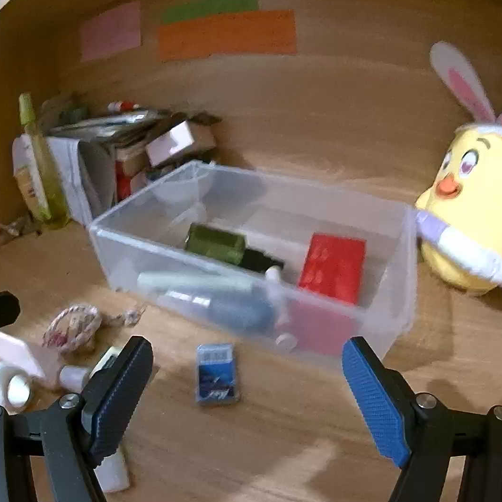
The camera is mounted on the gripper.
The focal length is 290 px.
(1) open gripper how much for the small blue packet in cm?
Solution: Best guess: 3.0 centimetres.
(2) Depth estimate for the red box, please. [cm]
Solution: Close to 26.0 centimetres.
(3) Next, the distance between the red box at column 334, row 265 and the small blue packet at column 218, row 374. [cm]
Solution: About 14.1 centimetres apart.
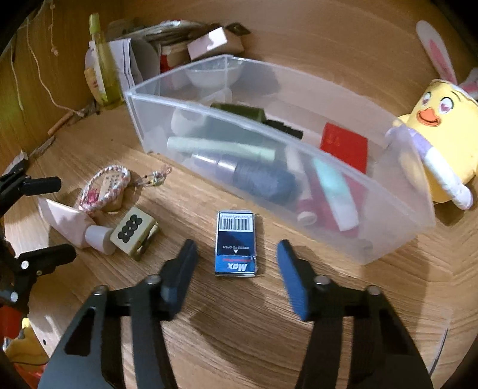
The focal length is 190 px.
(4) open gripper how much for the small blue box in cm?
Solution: Best guess: 2.8 centimetres.
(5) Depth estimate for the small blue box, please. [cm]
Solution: Close to 12.5 centimetres.
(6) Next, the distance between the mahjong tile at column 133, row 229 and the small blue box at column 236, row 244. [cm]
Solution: About 7.6 centimetres apart.
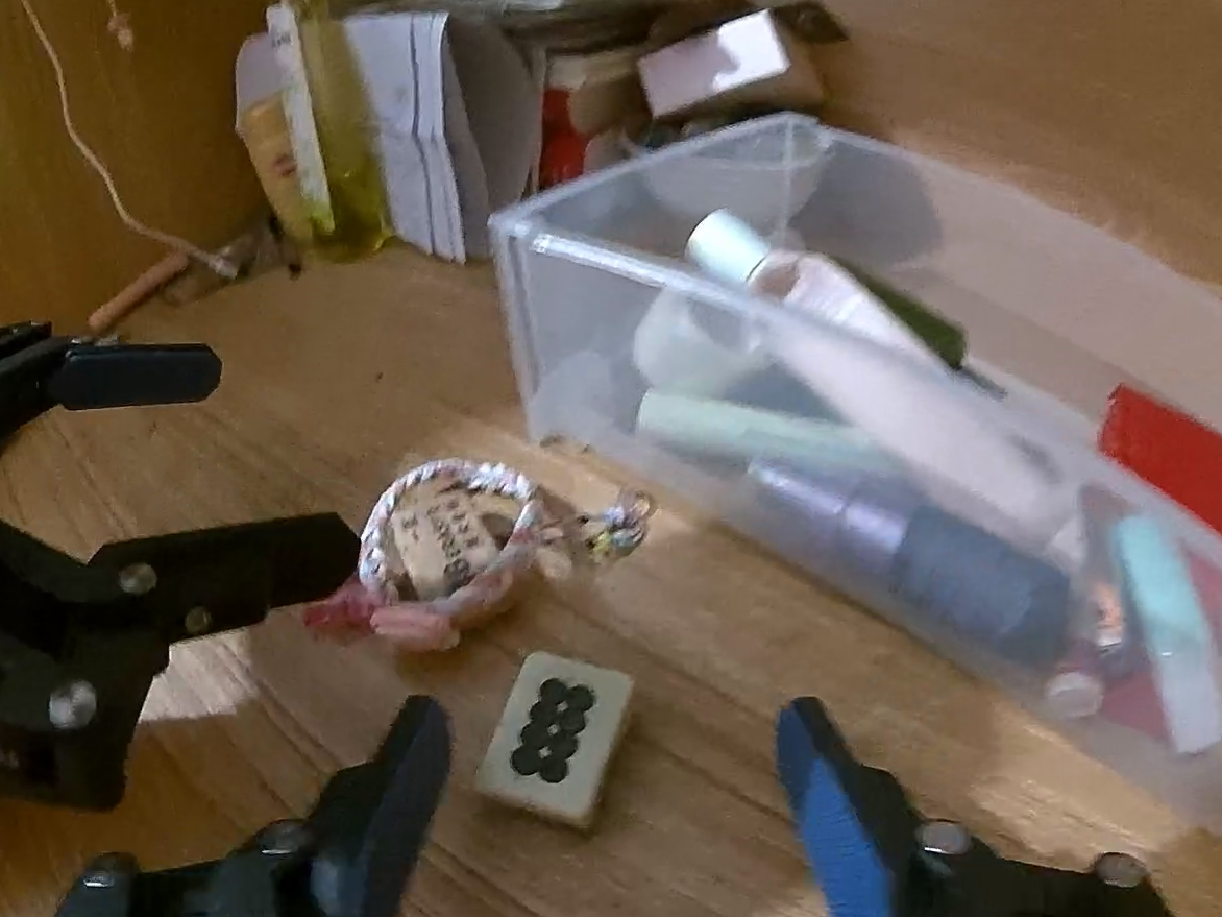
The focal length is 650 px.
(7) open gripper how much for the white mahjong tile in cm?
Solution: Best guess: 2.5 centimetres.
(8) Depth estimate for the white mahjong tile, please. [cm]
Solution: Close to 12.5 centimetres.
